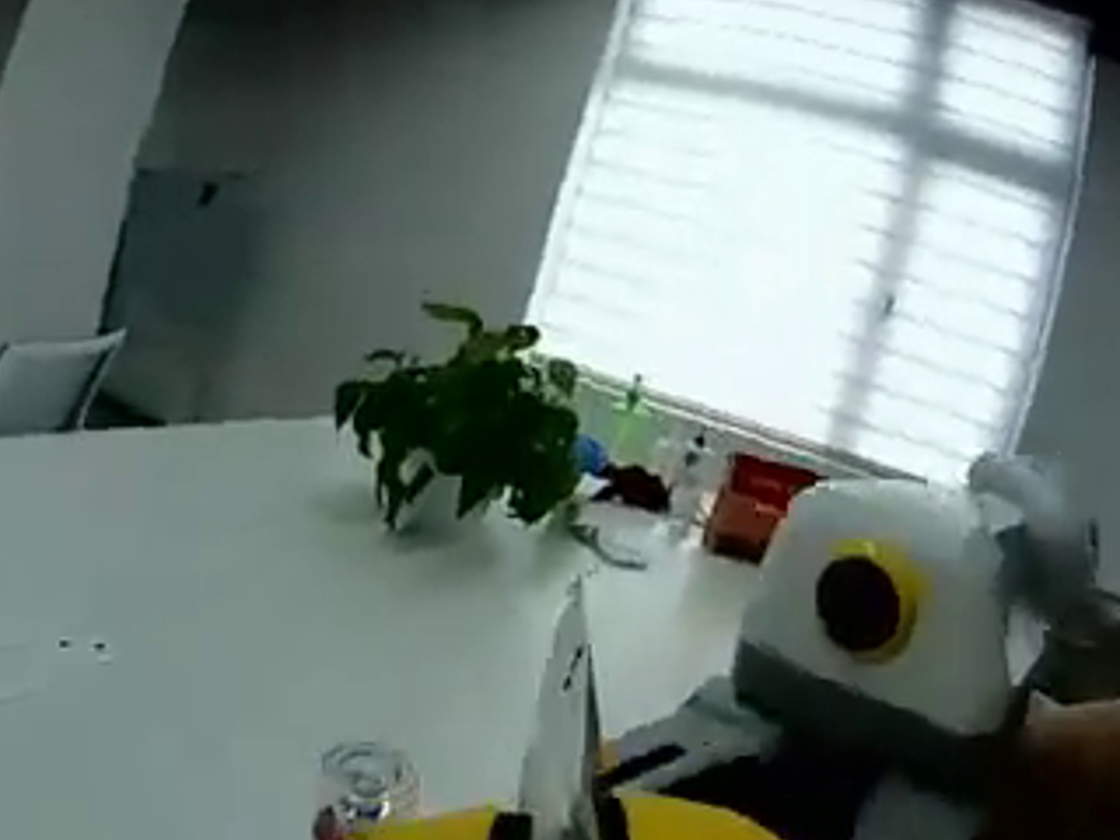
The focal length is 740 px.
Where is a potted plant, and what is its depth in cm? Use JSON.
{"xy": [470, 428], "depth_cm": 100.4}
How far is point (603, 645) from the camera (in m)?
0.899
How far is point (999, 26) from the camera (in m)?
1.977
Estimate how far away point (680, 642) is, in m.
0.970
